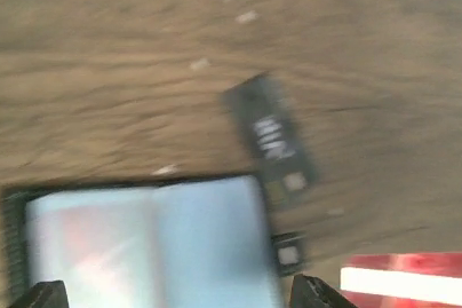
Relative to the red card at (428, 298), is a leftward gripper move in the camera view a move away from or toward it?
away from
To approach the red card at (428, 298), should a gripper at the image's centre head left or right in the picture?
right
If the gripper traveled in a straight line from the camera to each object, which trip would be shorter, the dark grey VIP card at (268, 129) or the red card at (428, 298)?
the red card
